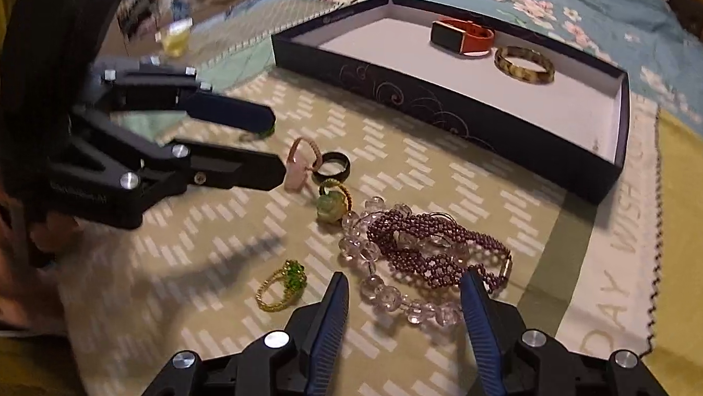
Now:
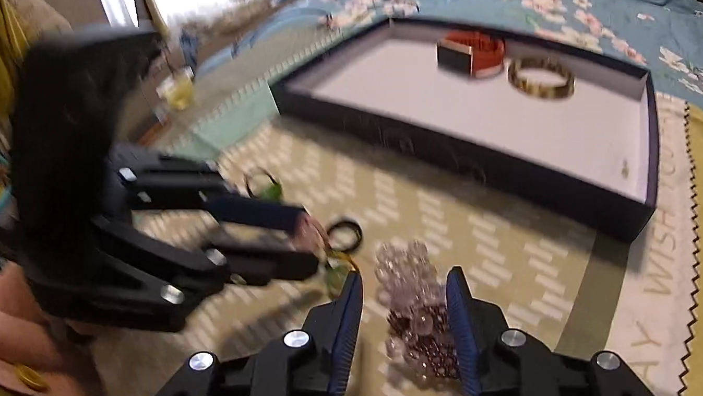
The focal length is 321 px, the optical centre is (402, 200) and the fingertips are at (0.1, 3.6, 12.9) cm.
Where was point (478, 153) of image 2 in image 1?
[464, 107]
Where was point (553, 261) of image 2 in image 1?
[527, 208]
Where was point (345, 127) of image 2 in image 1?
[340, 79]
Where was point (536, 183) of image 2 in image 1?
[515, 138]
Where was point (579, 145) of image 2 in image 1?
[554, 121]
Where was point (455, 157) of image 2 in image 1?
[442, 111]
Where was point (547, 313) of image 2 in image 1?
[521, 250]
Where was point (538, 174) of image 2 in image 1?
[518, 129]
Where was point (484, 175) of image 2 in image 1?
[467, 129]
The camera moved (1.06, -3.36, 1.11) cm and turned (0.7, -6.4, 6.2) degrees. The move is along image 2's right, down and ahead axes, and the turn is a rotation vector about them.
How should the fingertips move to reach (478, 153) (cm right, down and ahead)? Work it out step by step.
Match in image 1: (464, 107)
Lens distortion: too large to triangulate
Estimated depth ≈ 17.2 cm
Right of the camera ≈ 4.2 cm
Down from the camera ≈ -2.6 cm
From the fingertips = (right, down, depth) - fingertips = (4.2, -2.6, 17.2) - (0.1, 3.6, 12.9) = (4.1, -6.2, 4.3) cm
Would closing now pinch that exact spot? no
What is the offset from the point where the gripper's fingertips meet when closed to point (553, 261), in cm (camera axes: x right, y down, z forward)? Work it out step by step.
Match in image 1: (527, 208)
Lens distortion: too large to triangulate
Estimated depth ≈ 14.9 cm
Right of the camera ≈ 7.7 cm
Down from the camera ≈ 3.1 cm
From the fingertips = (right, down, depth) - fingertips = (7.7, 3.1, 14.9) - (0.1, 3.6, 12.9) = (7.6, -0.5, 2.0) cm
Would closing now pinch that exact spot? no
